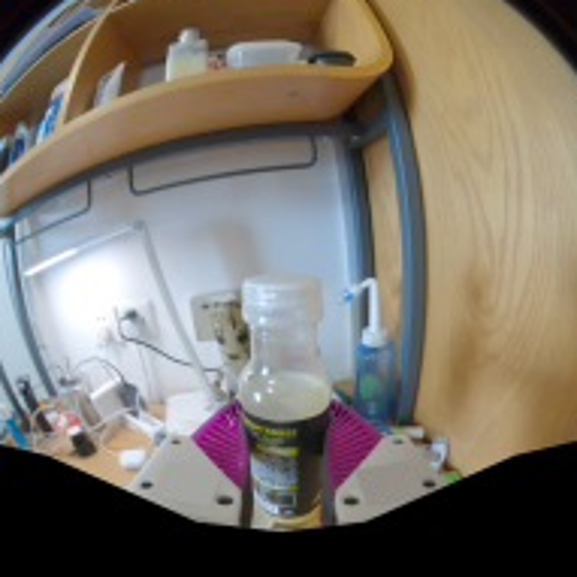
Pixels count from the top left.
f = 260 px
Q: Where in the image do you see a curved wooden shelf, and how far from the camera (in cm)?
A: [200, 107], 25.1 centimetres
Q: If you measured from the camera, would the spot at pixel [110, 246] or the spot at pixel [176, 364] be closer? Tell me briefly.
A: The spot at pixel [110, 246] is closer.
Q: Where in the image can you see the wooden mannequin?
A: I can't see the wooden mannequin here.
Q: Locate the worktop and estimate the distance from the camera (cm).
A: [95, 439], 37.1 centimetres
